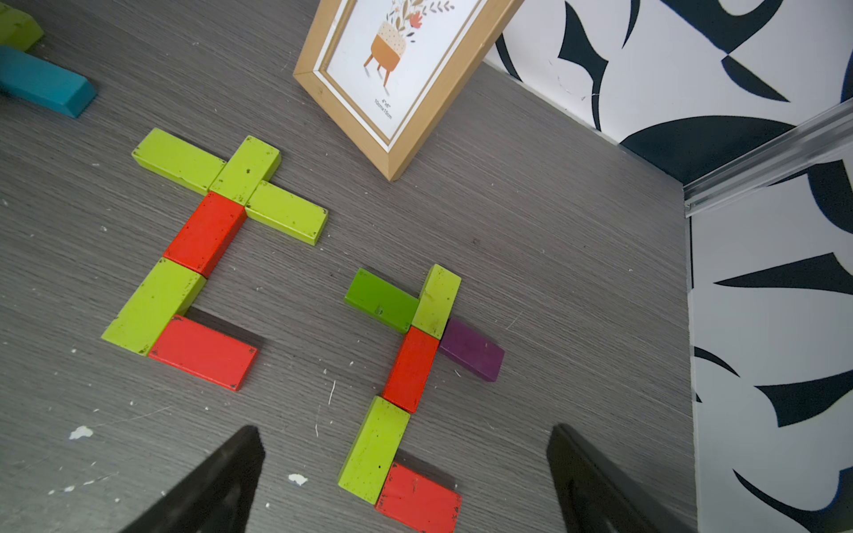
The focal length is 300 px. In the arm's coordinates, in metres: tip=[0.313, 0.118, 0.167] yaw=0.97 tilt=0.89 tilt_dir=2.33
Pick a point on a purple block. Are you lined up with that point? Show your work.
Purple block: at (466, 347)
Spot straight below the gripper: (363, 417)
Error right in the image: about 0.085 m
Error up in the image: about 0.053 m
Image right, in the arm's axes = (cos(yaw), sin(yaw)) = (cos(0.97), sin(0.97)) = (0.565, 0.825)
Image up, in the arm's axes = (-sin(yaw), cos(yaw)) = (-0.825, 0.565)
Move = error right * image right + error up * image up = 0.085 * (0.565, 0.825) + 0.053 * (-0.825, 0.565) = (0.004, 0.100) m
Goal = tip + move = (0.313, 0.118) + (0.004, 0.100) = (0.317, 0.218) m
Distance to move = sqrt(0.004^2 + 0.100^2) = 0.100 m
Lined up (within 0.02 m)? 0.100 >= 0.02, so no
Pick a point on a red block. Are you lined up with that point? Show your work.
Red block: at (211, 356)
Spot straight below the gripper: (363, 417)
Error right in the image: about -0.108 m
Error up in the image: about 0.036 m
Image right, in the arm's axes = (cos(yaw), sin(yaw)) = (cos(0.97), sin(0.97)) = (0.565, 0.825)
Image up, in the arm's axes = (-sin(yaw), cos(yaw)) = (-0.825, 0.565)
Move = error right * image right + error up * image up = -0.108 * (0.565, 0.825) + 0.036 * (-0.825, 0.565) = (-0.091, -0.069) m
Goal = tip + move = (0.313, 0.118) + (-0.091, -0.069) = (0.222, 0.049) m
Distance to move = sqrt((-0.091)^2 + (-0.069)^2) = 0.114 m
Lined up (within 0.02 m)? 0.114 >= 0.02, so no
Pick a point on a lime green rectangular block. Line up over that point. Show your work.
Lime green rectangular block: at (365, 469)
Spot straight below the gripper: (363, 417)
Error right in the image: about 0.003 m
Error up in the image: about -0.031 m
Image right, in the arm's axes = (cos(yaw), sin(yaw)) = (cos(0.97), sin(0.97)) = (0.565, 0.825)
Image up, in the arm's axes = (-sin(yaw), cos(yaw)) = (-0.825, 0.565)
Move = error right * image right + error up * image up = 0.003 * (0.565, 0.825) + (-0.031) * (-0.825, 0.565) = (0.027, -0.015) m
Goal = tip + move = (0.313, 0.118) + (0.027, -0.015) = (0.340, 0.103) m
Distance to move = sqrt(0.027^2 + (-0.015)^2) = 0.031 m
Already lined up (within 0.02 m)? 0.031 >= 0.02, so no
